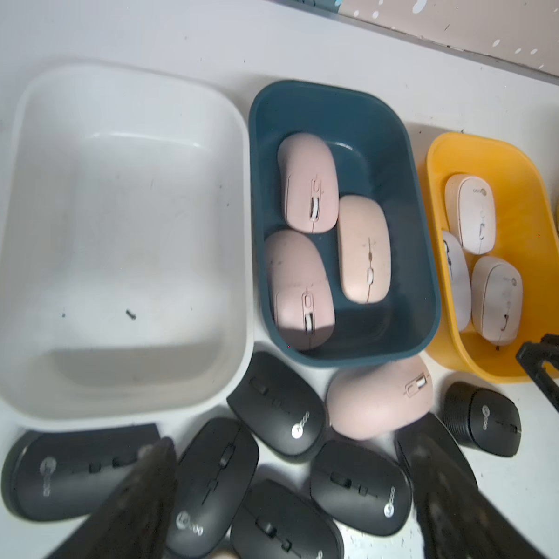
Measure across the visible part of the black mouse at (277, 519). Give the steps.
Real size ~ 7.5 cm
Edges: (234, 519), (330, 519)
Size in pixels = 330 - 234 = 96 px
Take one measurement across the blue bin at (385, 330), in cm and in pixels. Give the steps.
Real size ~ 24.6 cm
Edges: (315, 83), (361, 366)
Size in pixels = sqrt((361 - 315)**2 + (366 - 83)**2) = 287 px
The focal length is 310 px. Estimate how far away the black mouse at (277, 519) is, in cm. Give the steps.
Depth = focal length * real size / size in pixels = 310 * 7.5 / 96 = 24.2 cm
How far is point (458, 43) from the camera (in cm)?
51.3
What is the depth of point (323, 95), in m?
0.307
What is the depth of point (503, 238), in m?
0.403
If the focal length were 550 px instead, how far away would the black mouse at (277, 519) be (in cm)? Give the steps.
Depth = focal length * real size / size in pixels = 550 * 7.5 / 96 = 43.0 cm
